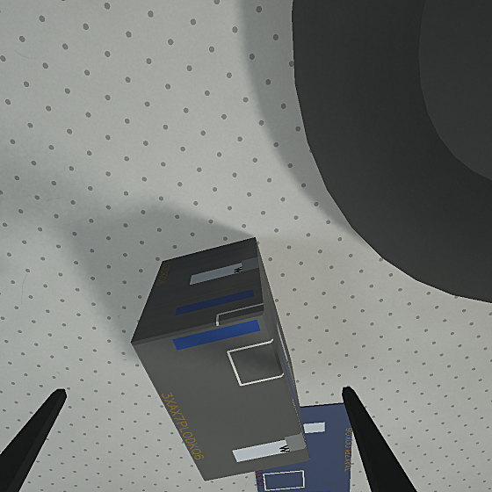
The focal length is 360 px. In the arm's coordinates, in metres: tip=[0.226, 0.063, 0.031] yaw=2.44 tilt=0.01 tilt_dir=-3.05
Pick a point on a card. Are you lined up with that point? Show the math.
Card: pixel (323, 455)
Where the gripper would land: (205, 384)
Offset right in the picture ≈ 0.058 m
Offset up in the picture ≈ -0.106 m
Picture right, in the arm's axes = (cos(yaw), sin(yaw)) = (cos(2.44), sin(2.44)) = (-0.764, 0.645)
Picture up, in the arm's axes = (-sin(yaw), cos(yaw)) = (-0.645, -0.764)
Move = offset right × picture right + offset up × picture up = 0.058 × (-0.764, 0.645) + (-0.106) × (-0.645, -0.764) = (0.024, 0.118) m
Target = tip + move = (0.226, 0.063) + (0.024, 0.118) = (0.250, 0.181) m
Length of the move = √(0.024² + 0.118²) = 0.120 m
Lined up (within 0.02 m)? 0.120 ≥ 0.02, so no
